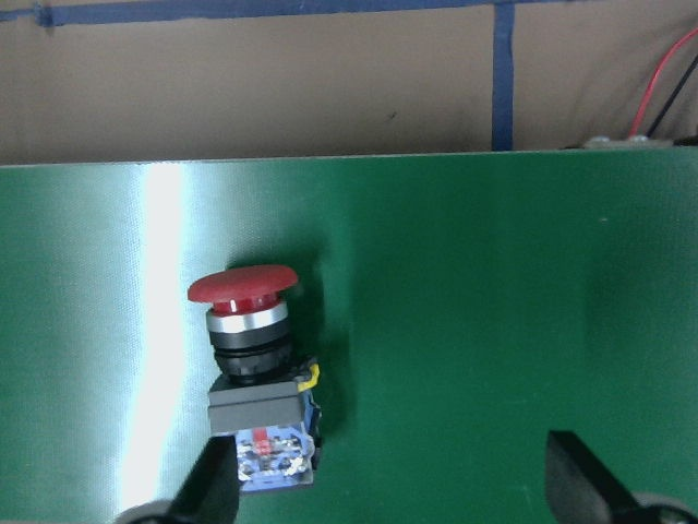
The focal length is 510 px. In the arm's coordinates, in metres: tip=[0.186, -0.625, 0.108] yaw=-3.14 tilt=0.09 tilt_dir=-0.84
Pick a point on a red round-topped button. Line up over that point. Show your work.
Red round-topped button: at (241, 289)
Spot straight below the gripper: (387, 402)
Gap right in the picture: about -0.050 m
Gap up in the picture: about 0.048 m
Picture right, in the arm's axes = (cos(yaw), sin(yaw)) = (cos(-3.14), sin(-3.14)) = (-1.000, -0.002)
Picture up, in the arm's axes = (-sin(yaw), cos(yaw)) = (0.002, -1.000)
Move = gap right * picture right + gap up * picture up = -0.050 * (-1.000, -0.002) + 0.048 * (0.002, -1.000) = (0.050, -0.048) m
New position = tip + move = (0.186, -0.625) + (0.050, -0.048) = (0.236, -0.673) m
Length of the move = sqrt(0.050^2 + (-0.048)^2) = 0.069 m
Lined up to begin with (within 0.02 m)? 0.069 >= 0.02, so no
